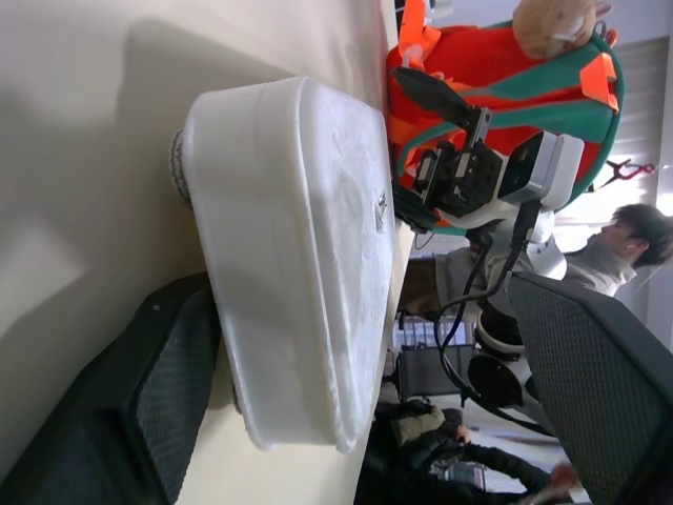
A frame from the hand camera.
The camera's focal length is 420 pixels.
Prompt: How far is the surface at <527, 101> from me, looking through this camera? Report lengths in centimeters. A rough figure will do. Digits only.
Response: 40

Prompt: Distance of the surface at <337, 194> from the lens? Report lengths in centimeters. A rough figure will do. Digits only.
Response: 8

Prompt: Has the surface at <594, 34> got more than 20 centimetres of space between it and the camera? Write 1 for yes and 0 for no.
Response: 1

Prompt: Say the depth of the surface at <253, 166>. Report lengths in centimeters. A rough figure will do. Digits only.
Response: 7

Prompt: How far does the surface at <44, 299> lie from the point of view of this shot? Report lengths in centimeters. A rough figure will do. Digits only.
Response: 6

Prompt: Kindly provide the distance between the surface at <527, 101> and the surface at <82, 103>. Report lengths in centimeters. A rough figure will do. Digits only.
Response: 42

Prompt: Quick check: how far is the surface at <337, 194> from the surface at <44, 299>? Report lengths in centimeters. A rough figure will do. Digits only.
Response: 5

